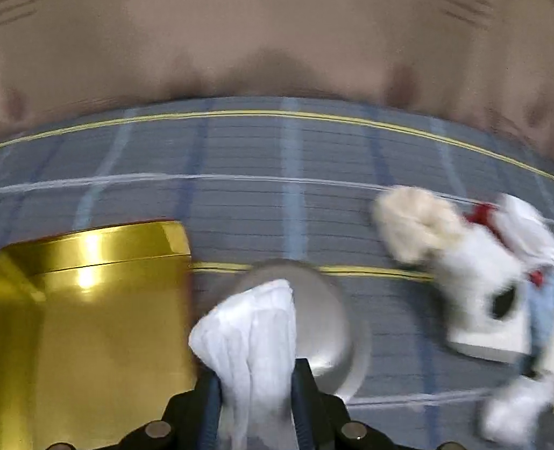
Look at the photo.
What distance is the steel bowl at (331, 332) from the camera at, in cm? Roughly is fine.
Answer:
20 cm
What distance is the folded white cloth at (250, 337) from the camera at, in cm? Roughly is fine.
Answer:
11 cm
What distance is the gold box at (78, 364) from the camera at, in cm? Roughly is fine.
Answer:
20 cm
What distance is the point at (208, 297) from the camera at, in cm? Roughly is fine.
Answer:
25 cm
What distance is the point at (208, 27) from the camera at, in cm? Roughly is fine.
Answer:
34 cm
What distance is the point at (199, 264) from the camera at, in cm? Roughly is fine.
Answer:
27 cm
